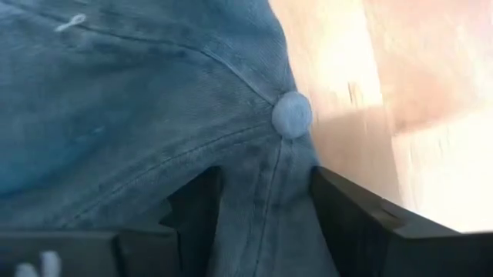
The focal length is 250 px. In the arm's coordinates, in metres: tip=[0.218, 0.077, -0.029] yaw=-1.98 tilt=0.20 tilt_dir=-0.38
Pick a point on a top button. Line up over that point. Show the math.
Top button: pixel (291, 115)
Where the gripper would land: (269, 181)
Gap right in the image ≈ 0.007 m
Gap up in the image ≈ 0.028 m
Image right, in the arm's axes = (cos(yaw), sin(yaw)) = (cos(-1.98), sin(-1.98)) = (-0.398, -0.917)
Image up, in the arm's axes = (-sin(yaw), cos(yaw)) = (0.917, -0.398)
Move = gap right × image right + gap up × image up = 0.007 × (-0.398, -0.917) + 0.028 × (0.917, -0.398) = (0.023, -0.018) m
Goal = tip + move = (0.218, 0.077) + (0.023, -0.018) = (0.241, 0.059) m
Length of the move = √(0.023² + (-0.018)²) = 0.029 m
Lined up already (within 0.02 m)? 0.029 ≥ 0.02, so no
